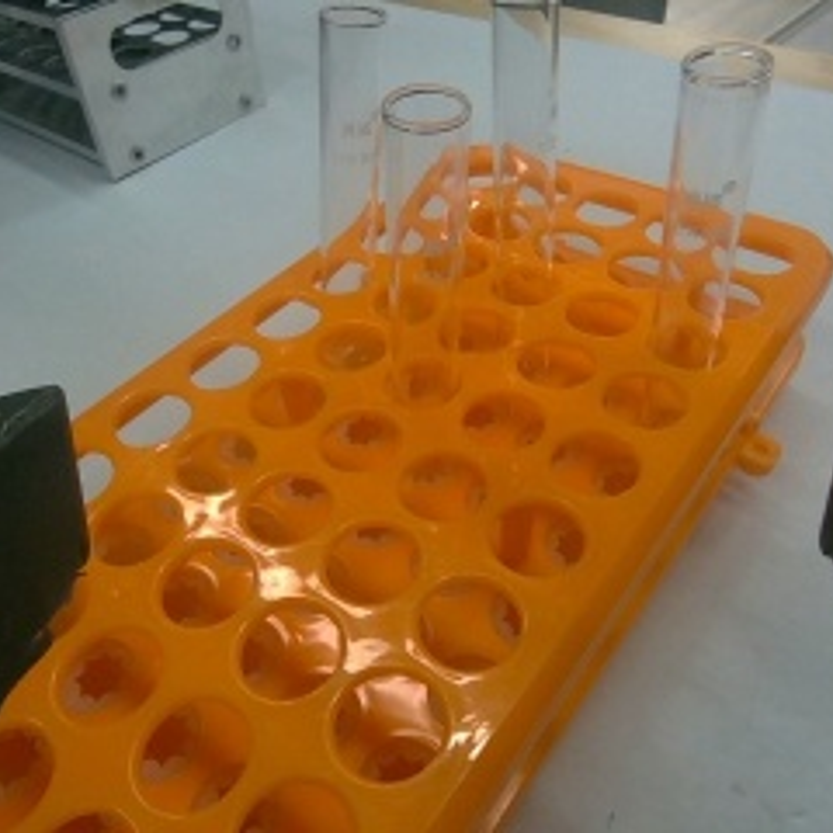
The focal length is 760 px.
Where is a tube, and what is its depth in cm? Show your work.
Position in the image: (723, 67)
Opposite edges: (666, 197), (745, 210)
Apparent size = √((745 − 666)² + (210 − 197)²) = 80 px
True size ≈ 1.5 cm
Depth = focal length × true size ÷ apparent size = 760 × 1.5 ÷ 80 = 14.2 cm
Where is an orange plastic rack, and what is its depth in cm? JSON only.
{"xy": [366, 584], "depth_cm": 14.6}
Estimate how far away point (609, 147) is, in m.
0.349
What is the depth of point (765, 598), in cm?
18.5
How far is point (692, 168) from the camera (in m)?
0.141
